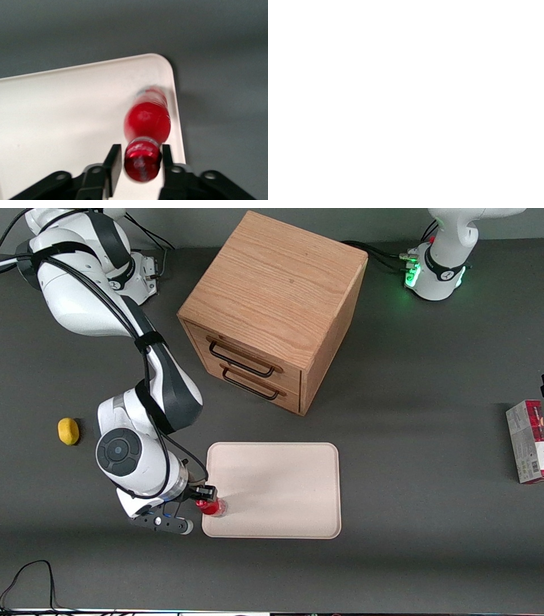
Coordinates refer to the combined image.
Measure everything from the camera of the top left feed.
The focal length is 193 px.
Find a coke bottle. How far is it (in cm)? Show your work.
Location: (147, 121)
Edge pixels: (124, 134), (168, 134)
Size in pixels = 168 − 124 = 44 px
Physical size ≈ 4.4 cm
Distance = focal length × physical size / size in pixels = 193 × 4.4 / 44 = 19.3 cm
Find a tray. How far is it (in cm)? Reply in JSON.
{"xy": [64, 119], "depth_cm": 34.0}
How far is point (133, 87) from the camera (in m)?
0.320
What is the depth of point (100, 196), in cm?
8.5
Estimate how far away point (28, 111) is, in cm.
34.6
